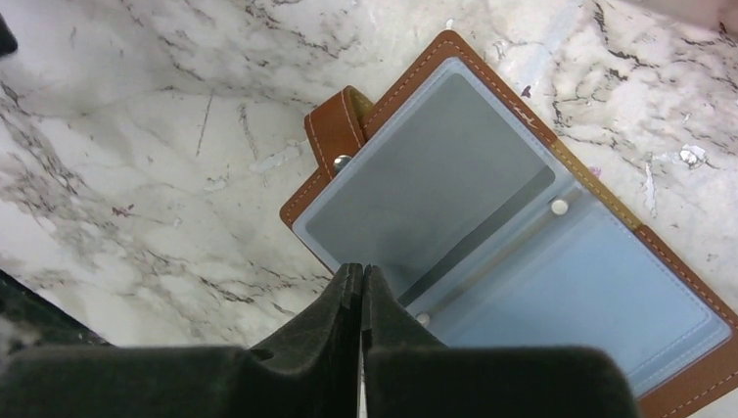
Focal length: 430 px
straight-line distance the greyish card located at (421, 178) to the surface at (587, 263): 0.067 metres
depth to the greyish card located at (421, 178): 0.162 metres
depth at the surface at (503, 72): 0.160 metres
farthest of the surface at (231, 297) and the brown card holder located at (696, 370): the surface at (231, 297)
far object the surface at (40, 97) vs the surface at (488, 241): the surface at (40, 97)
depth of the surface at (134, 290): 0.225 metres
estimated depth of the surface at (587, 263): 0.148 metres
